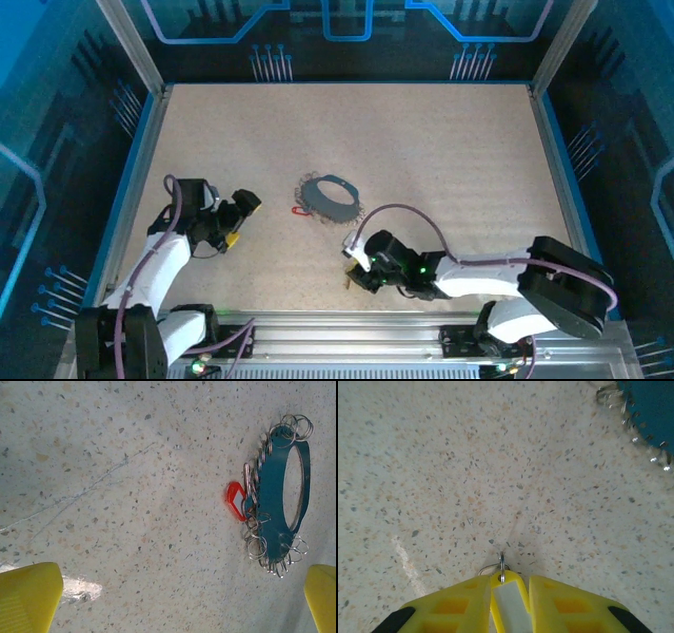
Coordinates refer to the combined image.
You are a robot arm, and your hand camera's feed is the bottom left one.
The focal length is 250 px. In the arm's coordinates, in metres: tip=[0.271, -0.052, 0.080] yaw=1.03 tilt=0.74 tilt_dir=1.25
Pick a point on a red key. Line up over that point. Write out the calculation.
Red key: pixel (234, 501)
Where the gripper would land: (102, 514)
Offset right in the image ≈ 0.118 m
Offset up in the image ≈ -0.021 m, after correcting for the viewing angle (in raw pixels, the point is above the landing spot)
Image right, in the arm's axes = (cos(yaw), sin(yaw)) = (cos(1.03), sin(1.03)) = (0.515, 0.857)
Image up, in the arm's axes = (-sin(yaw), cos(yaw)) = (-0.857, 0.515)
Move = offset right × image right + offset up × image up = 0.118 × (0.515, 0.857) + (-0.021) × (-0.857, 0.515) = (0.079, 0.090) m
Target = tip + move = (0.271, -0.052) + (0.079, 0.090) = (0.350, 0.038) m
Distance to move = √(0.079² + 0.090²) = 0.120 m
Lined up to begin with (within 0.02 m)? 0.120 ≥ 0.02, so no
